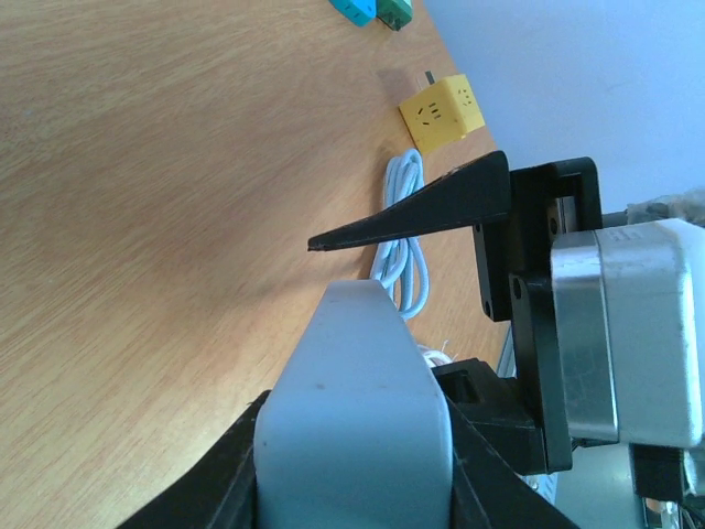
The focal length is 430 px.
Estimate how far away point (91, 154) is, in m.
0.219
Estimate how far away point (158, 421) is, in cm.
21.1
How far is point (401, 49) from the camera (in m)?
0.496
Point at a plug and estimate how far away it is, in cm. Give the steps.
Position in the image: (442, 112)
Opposite edges: (408, 127), (474, 99)
Size in pixels = √((474 − 408)² + (127 − 99)²) = 72 px
Actual size ≈ 7.4 cm
Depth = focal length × actual size ÷ size in pixels = 430 × 7.4 ÷ 72 = 44.2 cm
